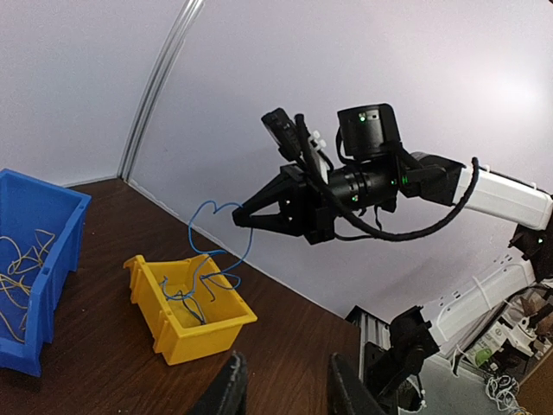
| the blue bin at 33,203 lateral side | Left |
| axial distance tip to the blue bin at 33,203 | 22.2 cm |
| fingertip distance (the yellow bin at 181,339) | 23.2 cm |
